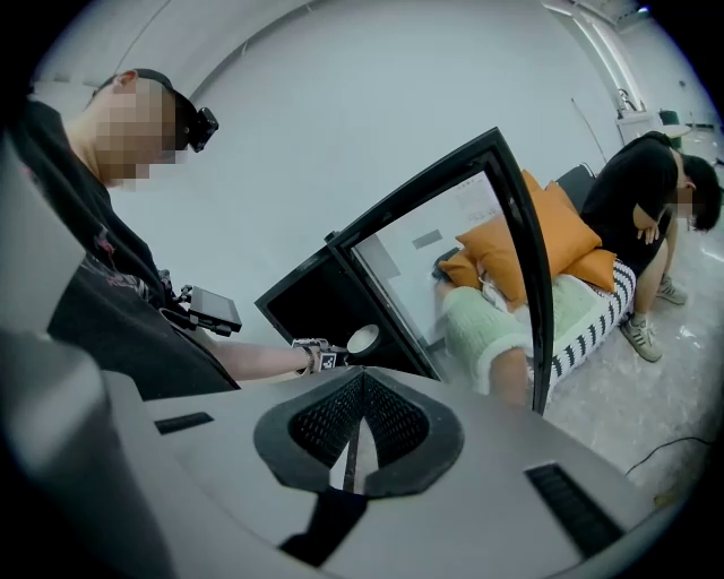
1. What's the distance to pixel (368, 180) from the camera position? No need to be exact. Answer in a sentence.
Its depth is about 71 cm.
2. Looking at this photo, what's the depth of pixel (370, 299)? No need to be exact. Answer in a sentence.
It's roughly 42 cm from the lens.
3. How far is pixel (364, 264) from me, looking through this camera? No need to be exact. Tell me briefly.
About 40 cm.
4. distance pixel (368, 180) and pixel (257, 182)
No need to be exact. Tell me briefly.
Around 57 cm, point to point.
